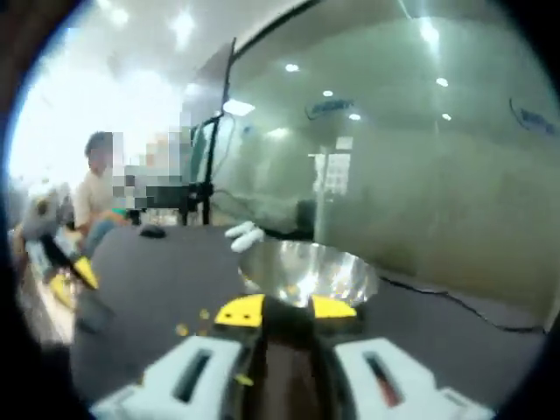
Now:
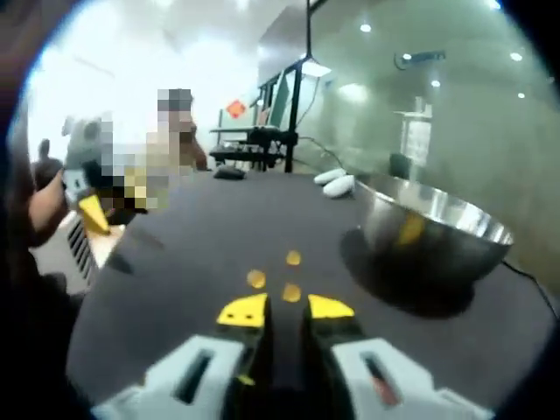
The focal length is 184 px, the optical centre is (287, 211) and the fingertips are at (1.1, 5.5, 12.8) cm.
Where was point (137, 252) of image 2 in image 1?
[93, 314]
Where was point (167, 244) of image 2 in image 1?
[113, 307]
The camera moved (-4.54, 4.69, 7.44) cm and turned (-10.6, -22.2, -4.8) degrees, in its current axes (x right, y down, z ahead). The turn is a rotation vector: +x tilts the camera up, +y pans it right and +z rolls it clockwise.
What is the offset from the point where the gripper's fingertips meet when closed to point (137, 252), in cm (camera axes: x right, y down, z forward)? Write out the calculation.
In image 1: (93, 314)
Lens distortion: too large to triangulate
Depth ≈ 15.8 cm
Right of the camera ≈ -17.4 cm
Down from the camera ≈ 4.8 cm
Offset = (right, down, depth) - fingertips = (-17.4, 4.8, 15.8) - (1.1, 5.5, 12.8) = (-18.5, -0.7, 3.0) cm
Between the fingers? no
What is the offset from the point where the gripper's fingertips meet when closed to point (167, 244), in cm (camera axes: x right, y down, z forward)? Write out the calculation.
In image 1: (113, 307)
Lens distortion: too large to triangulate
Depth ≈ 18.6 cm
Right of the camera ≈ -14.5 cm
Down from the camera ≈ 4.0 cm
Offset = (right, down, depth) - fingertips = (-14.5, 4.0, 18.6) - (1.1, 5.5, 12.8) = (-15.6, -1.5, 5.8) cm
Between the fingers? no
